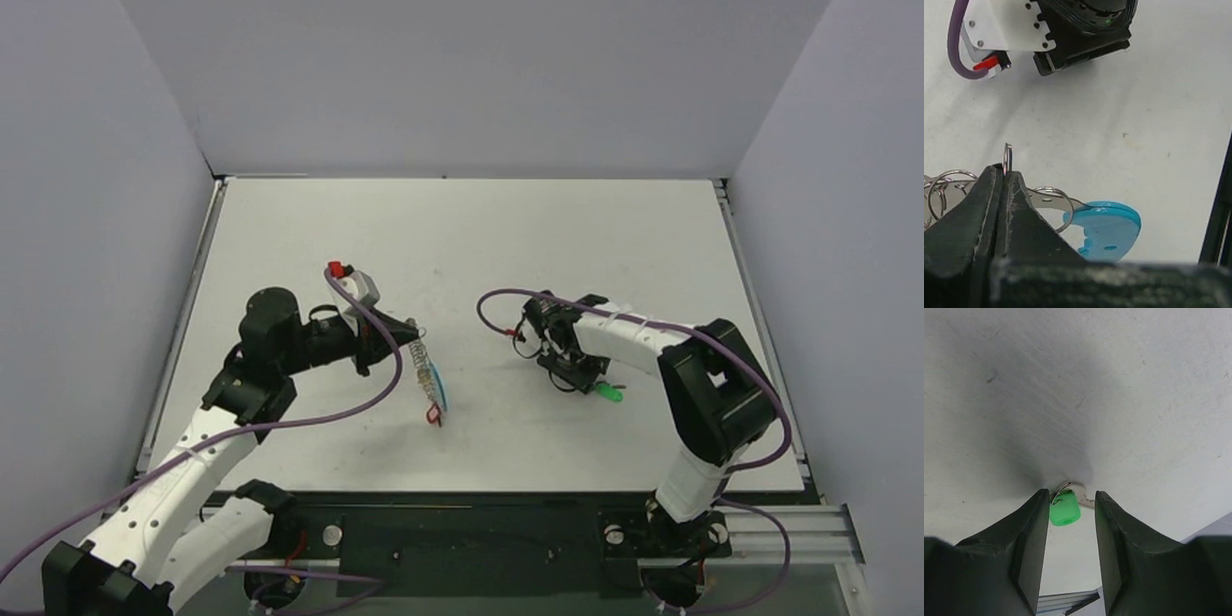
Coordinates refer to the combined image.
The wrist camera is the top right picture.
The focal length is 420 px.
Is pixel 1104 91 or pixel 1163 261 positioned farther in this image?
pixel 1104 91

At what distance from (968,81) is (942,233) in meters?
0.390

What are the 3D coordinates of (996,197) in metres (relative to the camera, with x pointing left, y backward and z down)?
(0.022, -0.111, 0.012)

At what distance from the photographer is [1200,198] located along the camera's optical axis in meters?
0.447

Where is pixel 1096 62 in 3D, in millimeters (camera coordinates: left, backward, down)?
(-21, -504, -108)

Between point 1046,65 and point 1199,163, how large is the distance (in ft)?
0.643

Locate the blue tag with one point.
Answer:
[1106, 227]

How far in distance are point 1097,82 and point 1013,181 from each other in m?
0.376

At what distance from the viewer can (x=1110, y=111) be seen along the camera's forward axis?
0.474 m

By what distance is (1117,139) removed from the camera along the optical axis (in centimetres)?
45.9

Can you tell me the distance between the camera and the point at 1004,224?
0.307ft

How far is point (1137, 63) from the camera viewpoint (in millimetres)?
516

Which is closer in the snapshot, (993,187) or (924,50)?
(993,187)

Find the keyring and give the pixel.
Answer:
(926,203)

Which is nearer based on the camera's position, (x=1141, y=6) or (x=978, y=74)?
(x=978, y=74)

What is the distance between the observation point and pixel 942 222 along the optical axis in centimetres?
9.3

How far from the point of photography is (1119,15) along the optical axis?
35.9 cm

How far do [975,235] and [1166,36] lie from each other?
0.509 metres

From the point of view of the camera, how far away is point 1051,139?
44.1cm
